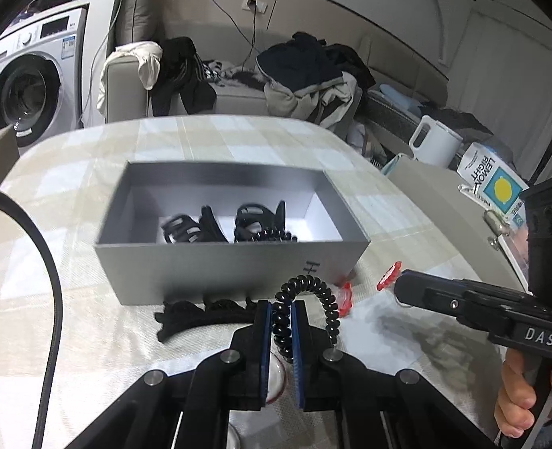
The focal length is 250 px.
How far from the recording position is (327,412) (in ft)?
0.422

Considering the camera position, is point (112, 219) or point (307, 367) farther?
point (112, 219)

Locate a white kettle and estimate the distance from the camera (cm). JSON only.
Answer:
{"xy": [437, 145], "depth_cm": 76.8}

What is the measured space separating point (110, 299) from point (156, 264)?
0.067 metres

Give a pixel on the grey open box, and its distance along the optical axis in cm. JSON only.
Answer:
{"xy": [232, 270], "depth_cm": 15.4}

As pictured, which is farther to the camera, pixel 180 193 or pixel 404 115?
pixel 404 115

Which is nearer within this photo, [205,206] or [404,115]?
[205,206]

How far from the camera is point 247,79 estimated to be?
3.776 ft

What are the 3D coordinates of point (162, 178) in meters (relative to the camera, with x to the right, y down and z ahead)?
(-0.099, -0.042, 0.199)

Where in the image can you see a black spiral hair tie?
[329,308]

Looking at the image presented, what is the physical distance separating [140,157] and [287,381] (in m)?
0.329

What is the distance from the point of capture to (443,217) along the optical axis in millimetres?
361

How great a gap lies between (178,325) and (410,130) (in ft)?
6.545

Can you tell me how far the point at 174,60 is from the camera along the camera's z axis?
91.6 cm

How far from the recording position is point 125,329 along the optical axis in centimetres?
13.9

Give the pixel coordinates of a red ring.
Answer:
(277,374)

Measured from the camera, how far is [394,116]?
66.68 inches

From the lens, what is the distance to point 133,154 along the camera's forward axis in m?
0.309

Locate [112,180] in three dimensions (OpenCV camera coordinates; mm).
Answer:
(-202, -59, 256)

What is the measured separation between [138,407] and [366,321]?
19.2cm

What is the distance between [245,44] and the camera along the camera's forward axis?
1.195 meters

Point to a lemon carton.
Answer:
(493,182)
